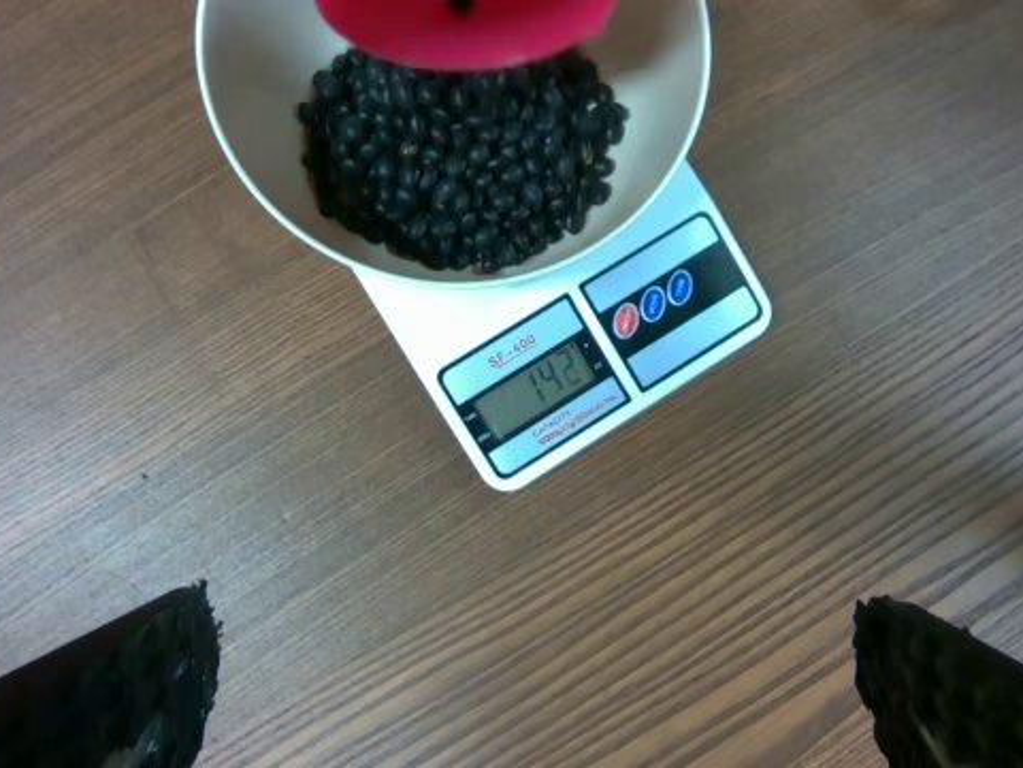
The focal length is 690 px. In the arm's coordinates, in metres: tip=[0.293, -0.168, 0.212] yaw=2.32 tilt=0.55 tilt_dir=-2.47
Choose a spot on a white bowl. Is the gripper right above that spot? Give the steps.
White bowl: pixel (265, 39)
Going straight down, the gripper lands at: (528, 503)
Offset right in the image ≈ -0.098 m
Offset up in the image ≈ 0.172 m
Image right, in the arm's axes = (cos(yaw), sin(yaw)) = (cos(2.32), sin(2.32)) = (-0.681, 0.732)
Image up, in the arm's axes = (-sin(yaw), cos(yaw)) = (-0.732, -0.681)
Move = offset right × image right + offset up × image up = -0.098 × (-0.681, 0.732) + 0.172 × (-0.732, -0.681) = (-0.059, -0.189) m
New position = tip + move = (0.293, -0.168) + (-0.059, -0.189) = (0.234, -0.357) m
Length of the move = √((-0.059)² + (-0.189)²) = 0.198 m
Lined up (within 0.02 m)? 0.198 ≥ 0.02, so no
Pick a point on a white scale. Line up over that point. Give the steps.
White scale: pixel (644, 312)
Going straight down, the gripper lands at: (528, 503)
Offset right in the image ≈ 0.051 m
Offset up in the image ≈ 0.085 m
Image right, in the arm's axes = (cos(yaw), sin(yaw)) = (cos(2.32), sin(2.32)) = (-0.681, 0.732)
Image up, in the arm's axes = (-sin(yaw), cos(yaw)) = (-0.732, -0.681)
Move = offset right × image right + offset up × image up = 0.051 × (-0.681, 0.732) + 0.085 × (-0.732, -0.681) = (-0.097, -0.021) m
New position = tip + move = (0.293, -0.168) + (-0.097, -0.021) = (0.196, -0.189) m
Length of the move = √((-0.097)² + (-0.021)²) = 0.099 m
Lined up before the move (within 0.02 m)? 0.099 ≥ 0.02, so no
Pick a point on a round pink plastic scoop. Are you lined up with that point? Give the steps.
Round pink plastic scoop: pixel (459, 35)
Going straight down, the gripper lands at: (528, 503)
Offset right in the image ≈ -0.026 m
Offset up in the image ≈ 0.162 m
Image right, in the arm's axes = (cos(yaw), sin(yaw)) = (cos(2.32), sin(2.32)) = (-0.681, 0.732)
Image up, in the arm's axes = (-sin(yaw), cos(yaw)) = (-0.732, -0.681)
Move = offset right × image right + offset up × image up = -0.026 × (-0.681, 0.732) + 0.162 × (-0.732, -0.681) = (-0.101, -0.129) m
New position = tip + move = (0.293, -0.168) + (-0.101, -0.129) = (0.192, -0.297) m
Length of the move = √((-0.101)² + (-0.129)²) = 0.164 m
Lined up (within 0.02 m)? 0.164 ≥ 0.02, so no
